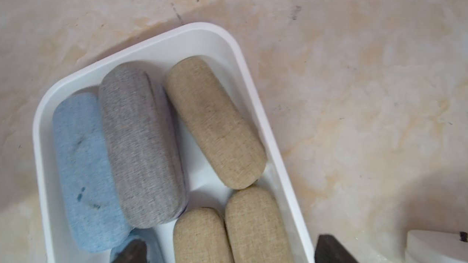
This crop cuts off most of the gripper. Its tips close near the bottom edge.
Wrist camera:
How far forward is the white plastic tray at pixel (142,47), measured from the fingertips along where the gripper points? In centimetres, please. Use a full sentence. The along-axis distance from the fingertips to the white plastic tray at pixel (142,47) works out to 22.2 centimetres.
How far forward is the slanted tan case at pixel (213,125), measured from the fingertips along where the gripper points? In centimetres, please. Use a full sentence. The along-axis distance from the fingertips to the slanted tan case at pixel (213,125) works out to 19.1 centimetres.
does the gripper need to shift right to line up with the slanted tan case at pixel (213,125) No.
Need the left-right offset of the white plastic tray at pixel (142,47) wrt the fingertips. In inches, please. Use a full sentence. The lateral move that lines the hand up with the white plastic tray at pixel (142,47) is 3.9 inches to the left.
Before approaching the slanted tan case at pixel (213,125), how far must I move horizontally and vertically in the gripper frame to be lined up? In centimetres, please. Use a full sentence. The in-plane displacement from the gripper axis to the slanted tan case at pixel (213,125) amounts to 1.8 centimetres to the left and 4.8 centimetres down.
